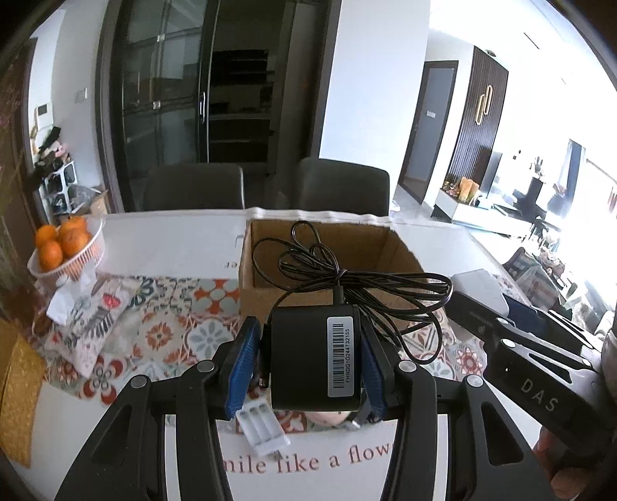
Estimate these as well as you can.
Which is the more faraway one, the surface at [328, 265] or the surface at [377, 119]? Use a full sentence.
Of the surface at [328, 265] and the surface at [377, 119], the one sitting further away is the surface at [377, 119].

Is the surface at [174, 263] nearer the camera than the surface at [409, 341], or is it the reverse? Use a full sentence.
Between the surface at [409, 341] and the surface at [174, 263], the nearer to the camera turns out to be the surface at [409, 341].

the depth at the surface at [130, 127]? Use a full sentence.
In camera coordinates, the surface at [130, 127] has a depth of 111.3 cm.

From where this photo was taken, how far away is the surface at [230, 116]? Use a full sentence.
The scene depth at the surface at [230, 116] is 267.2 cm.

